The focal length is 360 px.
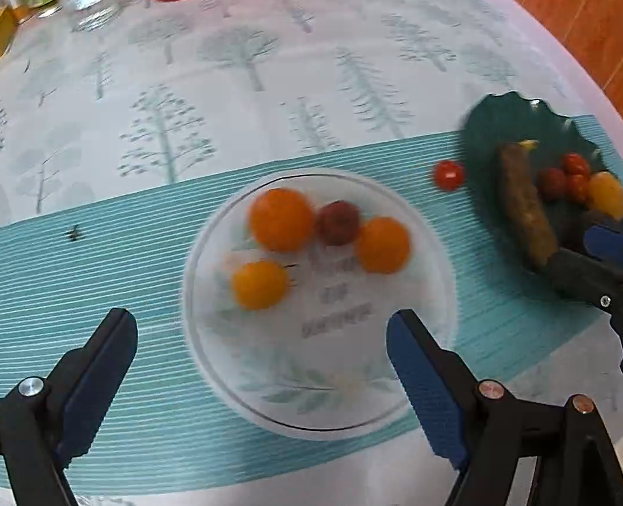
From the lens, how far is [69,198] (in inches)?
9.98

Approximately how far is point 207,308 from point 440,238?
18.7 centimetres

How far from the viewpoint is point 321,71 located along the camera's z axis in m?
0.342

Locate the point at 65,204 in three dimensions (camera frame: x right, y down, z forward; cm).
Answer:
(-20.6, -3.7, 25.0)

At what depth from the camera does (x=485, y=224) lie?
29.3 cm

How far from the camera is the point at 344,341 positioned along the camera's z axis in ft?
0.793

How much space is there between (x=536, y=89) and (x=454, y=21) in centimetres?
15.8

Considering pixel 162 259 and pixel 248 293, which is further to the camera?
pixel 162 259

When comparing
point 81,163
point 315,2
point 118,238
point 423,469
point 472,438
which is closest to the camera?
point 472,438

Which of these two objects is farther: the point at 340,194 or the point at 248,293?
the point at 340,194

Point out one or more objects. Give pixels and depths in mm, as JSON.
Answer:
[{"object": "white plate", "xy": [377, 413], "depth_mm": 225}]

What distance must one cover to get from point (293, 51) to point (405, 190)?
0.201 m

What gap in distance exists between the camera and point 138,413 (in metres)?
0.203

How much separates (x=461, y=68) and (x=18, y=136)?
0.522 meters

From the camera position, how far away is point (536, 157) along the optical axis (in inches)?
12.75

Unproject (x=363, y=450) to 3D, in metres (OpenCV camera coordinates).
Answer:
(0.039, 0.132, 0.214)

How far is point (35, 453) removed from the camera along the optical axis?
0.047 meters

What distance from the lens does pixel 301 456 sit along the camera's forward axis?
0.684 feet
